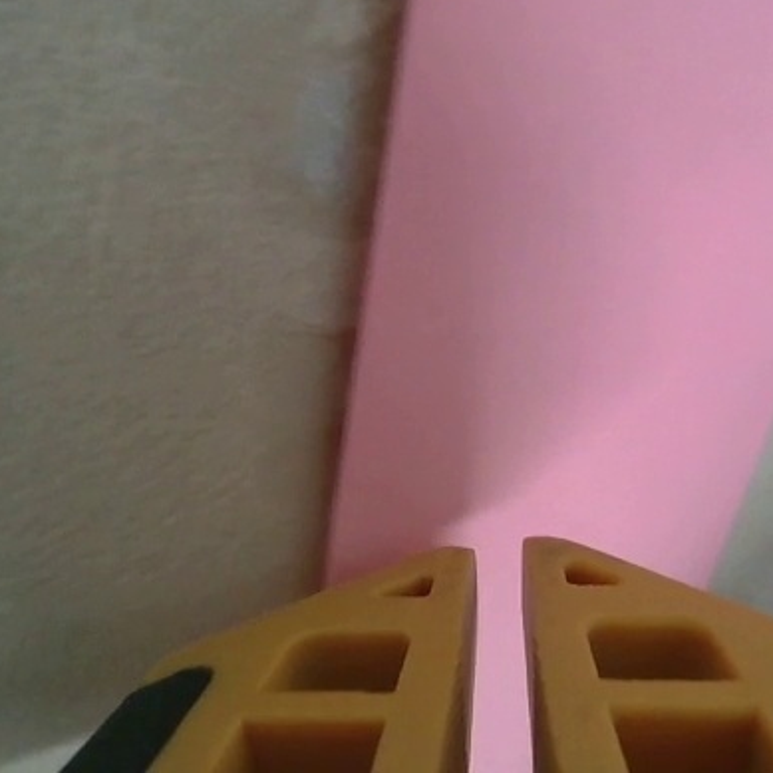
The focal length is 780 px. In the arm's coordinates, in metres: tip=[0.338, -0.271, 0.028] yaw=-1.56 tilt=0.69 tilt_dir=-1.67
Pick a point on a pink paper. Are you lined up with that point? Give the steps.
Pink paper: at (660, 58)
Spot straight below the gripper: (446, 527)
Gap right in the image: about 0.030 m
Gap up in the image: about 0.056 m
Image right, in the arm's axes = (cos(yaw), sin(yaw)) = (cos(-1.56), sin(-1.56)) = (0.011, -1.000)
Image up, in the arm's axes = (-sin(yaw), cos(yaw)) = (1.000, 0.011)
Move = gap right * image right + gap up * image up = 0.030 * (0.011, -1.000) + 0.056 * (1.000, 0.011) = (0.056, -0.029) m
Goal = tip + move = (0.338, -0.271) + (0.056, -0.029) = (0.394, -0.300) m
Distance to move = sqrt(0.056^2 + (-0.029)^2) = 0.063 m
Lined up (within 0.02 m)? 0.063 >= 0.02, so no
